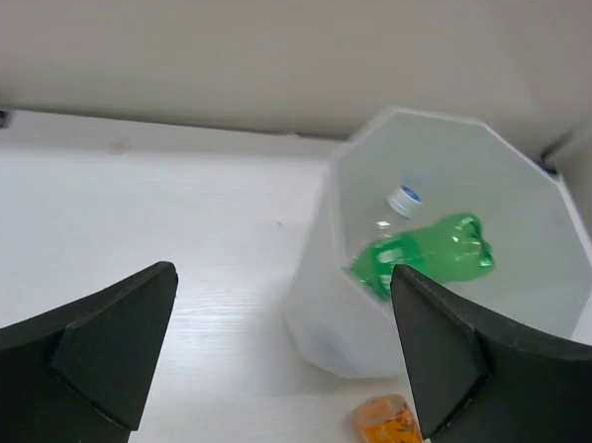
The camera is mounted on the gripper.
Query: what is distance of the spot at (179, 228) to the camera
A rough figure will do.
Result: ~21 inches
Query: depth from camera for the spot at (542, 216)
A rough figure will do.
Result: ~13 inches
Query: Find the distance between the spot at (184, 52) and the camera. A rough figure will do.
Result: ~20 inches
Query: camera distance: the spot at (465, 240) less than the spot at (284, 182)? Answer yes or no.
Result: Yes
